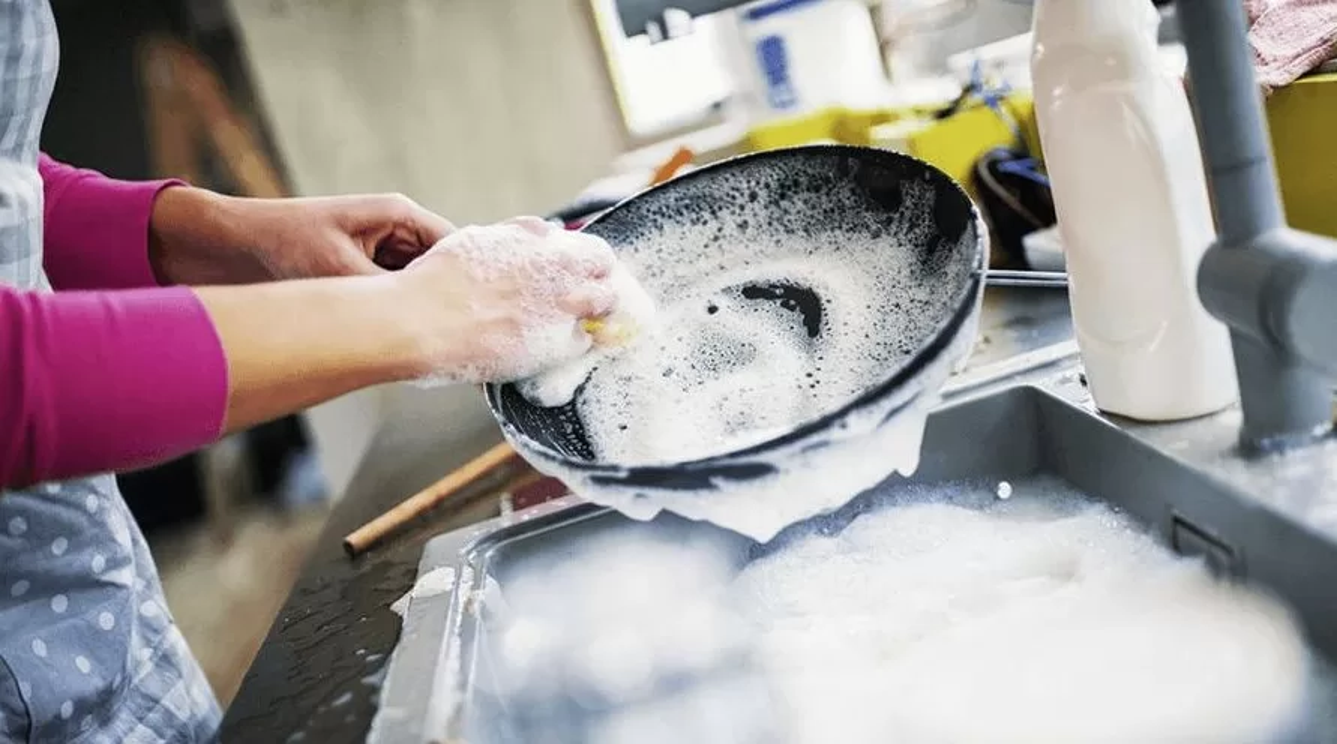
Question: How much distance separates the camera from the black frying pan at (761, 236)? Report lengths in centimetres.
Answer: approx. 99.5cm

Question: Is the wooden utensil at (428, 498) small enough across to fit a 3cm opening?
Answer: yes

